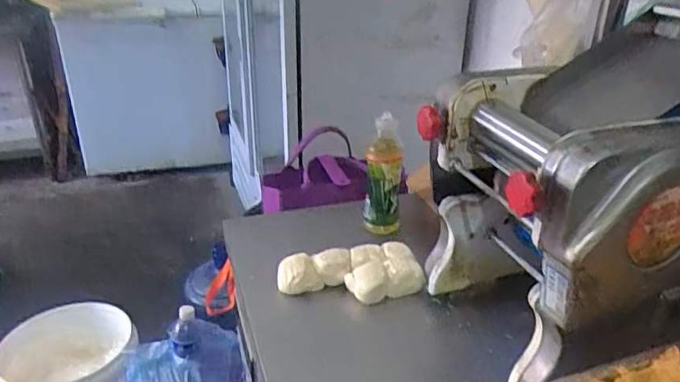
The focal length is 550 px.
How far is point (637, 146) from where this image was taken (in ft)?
1.71

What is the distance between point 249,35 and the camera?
183.9 cm

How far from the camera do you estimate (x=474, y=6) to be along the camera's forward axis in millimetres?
1653

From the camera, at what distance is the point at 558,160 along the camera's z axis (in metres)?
0.54

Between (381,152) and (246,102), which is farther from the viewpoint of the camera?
(246,102)

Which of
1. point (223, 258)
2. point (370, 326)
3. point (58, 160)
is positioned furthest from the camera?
point (58, 160)

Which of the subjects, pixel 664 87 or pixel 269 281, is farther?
pixel 269 281

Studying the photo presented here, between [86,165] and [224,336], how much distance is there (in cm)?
176.8

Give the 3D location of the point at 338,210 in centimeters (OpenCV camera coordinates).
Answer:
(-0.3, 3.9, 112.4)

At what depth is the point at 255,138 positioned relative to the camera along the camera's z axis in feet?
8.27

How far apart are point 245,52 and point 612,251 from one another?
1.67 meters

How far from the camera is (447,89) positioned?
728 mm

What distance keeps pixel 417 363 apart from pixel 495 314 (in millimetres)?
142

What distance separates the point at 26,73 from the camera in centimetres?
245.3

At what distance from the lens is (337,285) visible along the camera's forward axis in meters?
0.89

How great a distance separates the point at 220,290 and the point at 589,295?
114.9 cm

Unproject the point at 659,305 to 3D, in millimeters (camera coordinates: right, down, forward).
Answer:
(371, 133, 617)

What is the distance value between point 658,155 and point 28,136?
8.854 feet

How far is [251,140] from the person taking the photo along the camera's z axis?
2.54 meters

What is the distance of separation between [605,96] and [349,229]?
517mm

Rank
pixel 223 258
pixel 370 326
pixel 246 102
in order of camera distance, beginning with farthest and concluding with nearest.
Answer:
pixel 246 102 → pixel 223 258 → pixel 370 326

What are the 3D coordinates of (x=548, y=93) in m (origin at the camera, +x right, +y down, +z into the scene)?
(0.282, -0.132, 0.730)

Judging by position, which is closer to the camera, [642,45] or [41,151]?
[642,45]
